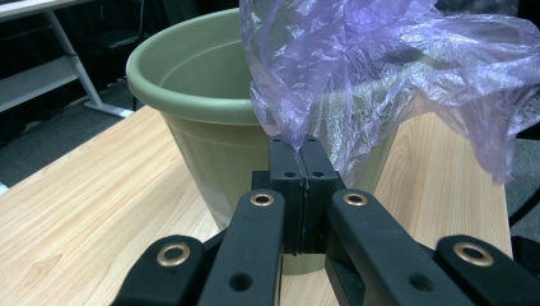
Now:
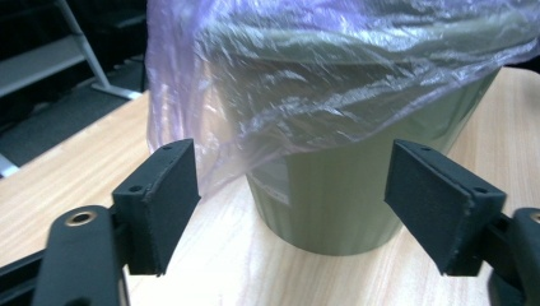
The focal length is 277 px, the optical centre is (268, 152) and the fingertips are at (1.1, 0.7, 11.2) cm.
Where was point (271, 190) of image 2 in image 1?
[222, 217]
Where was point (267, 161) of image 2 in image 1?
[211, 192]
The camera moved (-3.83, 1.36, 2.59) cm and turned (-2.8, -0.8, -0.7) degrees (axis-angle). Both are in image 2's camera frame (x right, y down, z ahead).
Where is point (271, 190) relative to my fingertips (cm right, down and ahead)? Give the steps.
Same point in image 1: (222, 217)
Lens distortion: small
Without the rotation = (222, 217) rotated by (2.8, 0.8, 0.7) degrees = (226, 202)
Parallax in x = 226 - 271 = -45 px
Pixels from centre = 226 - 268 = -42 px
Depth = (focal length * move right - pixels from centre * move ahead) / parallax = (277 * (-3.83) - (-42) * 2.59) / (-45) = (-1060.91 - (-108.78)) / (-45) = -952.13 / (-45) = 21.2 cm
Right of the camera = (x - centre x) * depth / focal length = (271 - 268) * 21.2 / 277 = 0.2 cm
Down from the camera = (y - centre y) * depth / focal length = (190 - 152) * 21.2 / 277 = 2.9 cm
Offset = (right, down, depth) - fingertips = (0.2, 2.9, 21.2) - (1.1, 0.7, 11.2) = (-0.9, 2.2, 10.0) cm
Is that point where the fingertips would close? no
